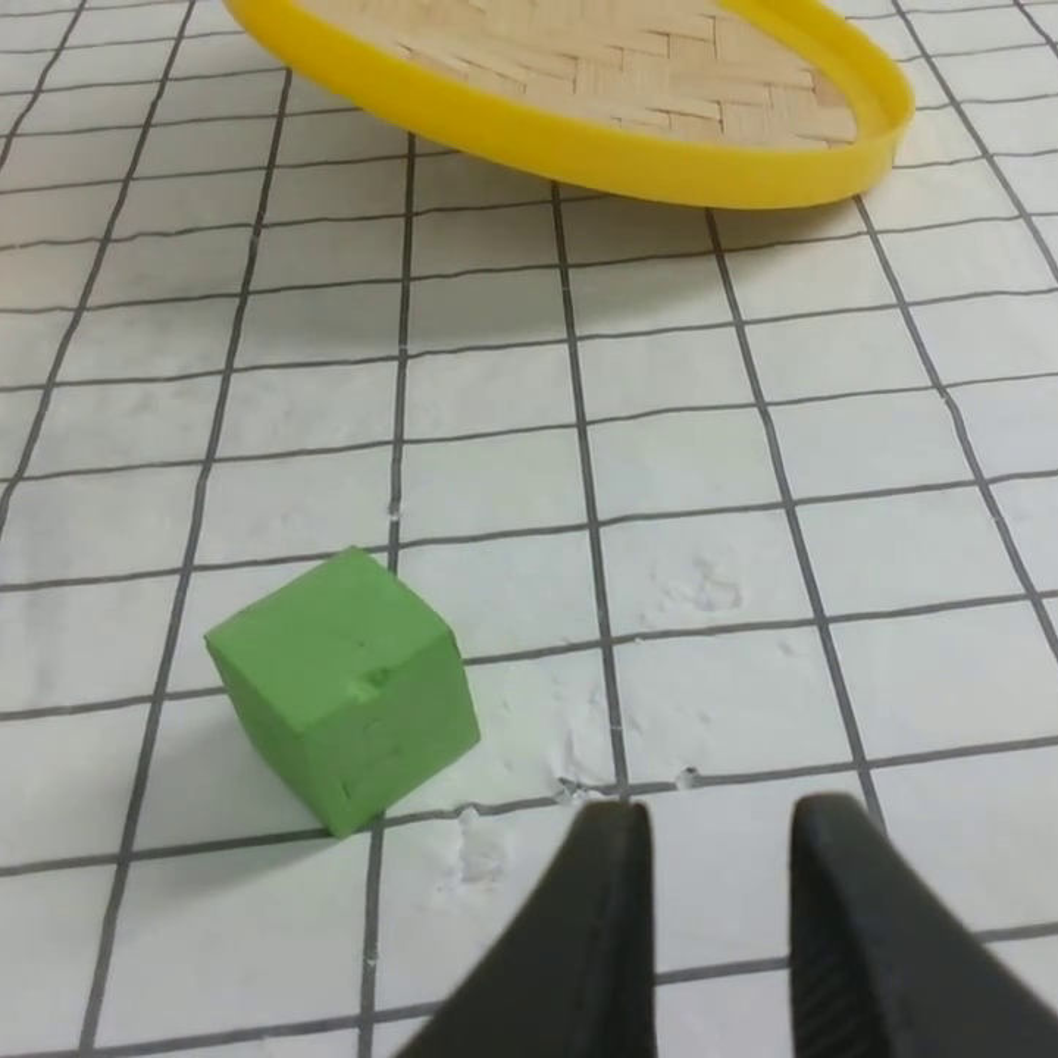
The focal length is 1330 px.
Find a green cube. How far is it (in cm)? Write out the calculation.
Position in the image: (335, 656)
Endpoints: (283, 586), (419, 785)
Apparent span = sqrt((419 - 283)^2 + (785 - 586)^2) = 241 px
Actual span: about 4.6 cm
Depth = focal length * actual span / apparent span = 1330 * 4.6 / 241 = 25.4 cm
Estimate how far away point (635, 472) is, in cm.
32.8
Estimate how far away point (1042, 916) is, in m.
0.236
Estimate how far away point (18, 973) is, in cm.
23.9
